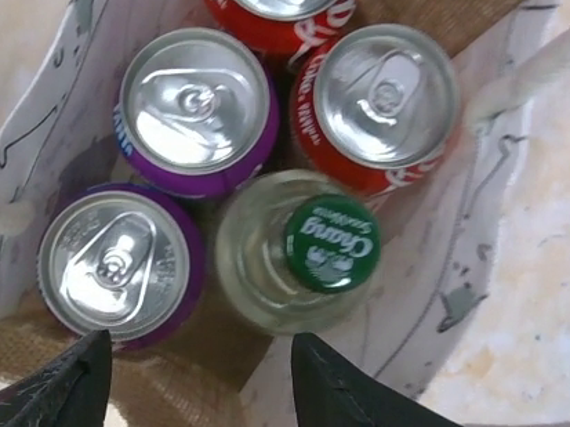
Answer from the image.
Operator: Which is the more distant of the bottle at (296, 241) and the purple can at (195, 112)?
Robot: The purple can
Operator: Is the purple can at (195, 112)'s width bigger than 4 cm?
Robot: Yes
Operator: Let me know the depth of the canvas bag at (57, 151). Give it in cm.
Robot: 18.2 cm
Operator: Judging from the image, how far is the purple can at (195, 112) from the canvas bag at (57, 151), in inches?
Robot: 2.0 in
